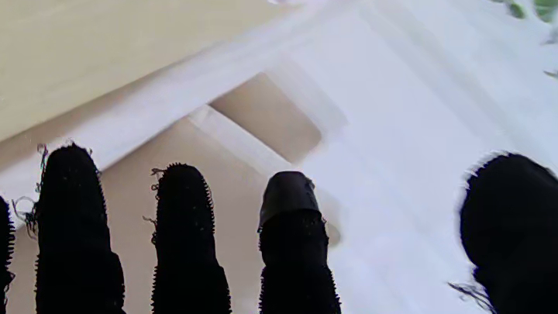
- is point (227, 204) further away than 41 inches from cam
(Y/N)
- N
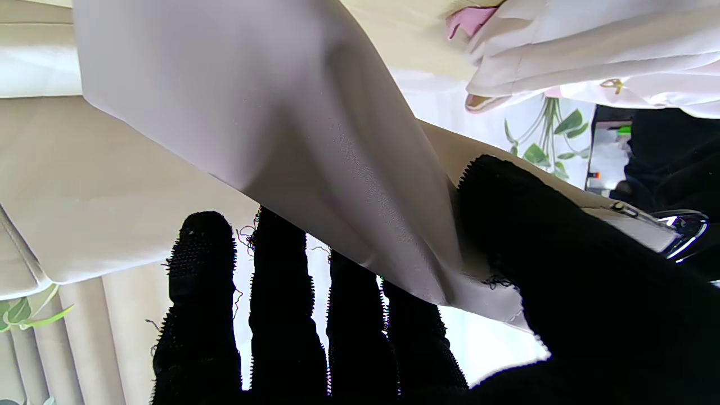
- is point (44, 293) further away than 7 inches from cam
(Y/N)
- Y
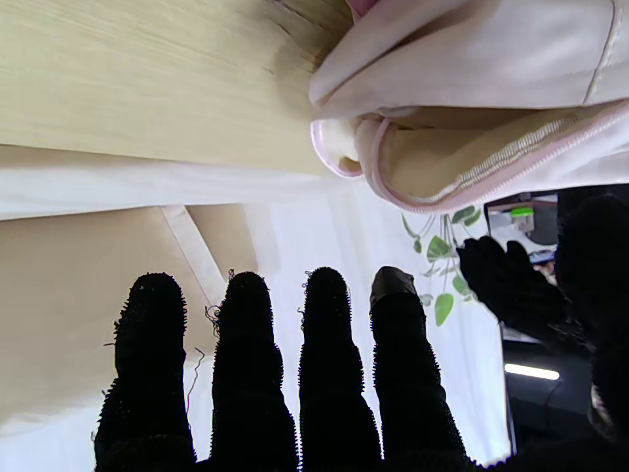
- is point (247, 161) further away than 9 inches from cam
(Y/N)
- Y
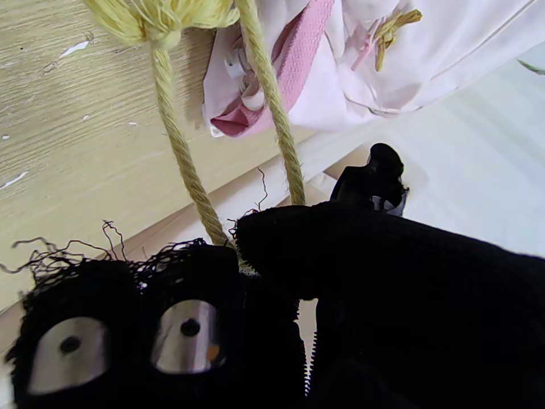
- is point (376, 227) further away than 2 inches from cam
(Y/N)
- Y
